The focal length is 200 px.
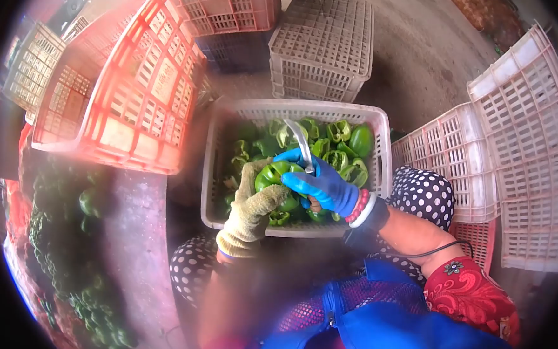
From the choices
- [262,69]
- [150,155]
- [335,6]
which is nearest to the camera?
[150,155]

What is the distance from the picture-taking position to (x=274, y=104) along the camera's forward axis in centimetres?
50.6

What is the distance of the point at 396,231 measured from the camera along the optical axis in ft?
0.904

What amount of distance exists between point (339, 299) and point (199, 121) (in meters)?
0.603

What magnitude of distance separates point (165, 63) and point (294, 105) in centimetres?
34.7

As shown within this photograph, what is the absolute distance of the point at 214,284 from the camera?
282 millimetres

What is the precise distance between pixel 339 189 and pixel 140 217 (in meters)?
0.494

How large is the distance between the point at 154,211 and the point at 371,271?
0.503 meters

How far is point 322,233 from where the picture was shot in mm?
474

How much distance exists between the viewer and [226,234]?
0.287m

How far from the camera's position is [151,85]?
0.261m

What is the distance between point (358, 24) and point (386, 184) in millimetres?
589

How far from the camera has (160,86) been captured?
30.1 cm

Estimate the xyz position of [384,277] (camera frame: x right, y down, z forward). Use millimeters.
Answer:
(173, 178, 260)

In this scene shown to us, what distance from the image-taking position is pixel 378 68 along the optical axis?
31.37 inches

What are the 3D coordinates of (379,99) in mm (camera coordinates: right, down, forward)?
(486, -353, 802)

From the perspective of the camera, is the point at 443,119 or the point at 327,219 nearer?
the point at 443,119

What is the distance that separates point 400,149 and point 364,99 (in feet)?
1.181

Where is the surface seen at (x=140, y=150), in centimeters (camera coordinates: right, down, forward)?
(-24.2, -3.6, 27.6)

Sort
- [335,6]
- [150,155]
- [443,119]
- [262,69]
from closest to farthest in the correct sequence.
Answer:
[150,155] → [443,119] → [335,6] → [262,69]

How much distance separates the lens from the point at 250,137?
0.594 metres

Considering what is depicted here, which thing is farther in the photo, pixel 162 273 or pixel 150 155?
pixel 162 273

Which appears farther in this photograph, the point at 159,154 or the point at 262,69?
the point at 262,69
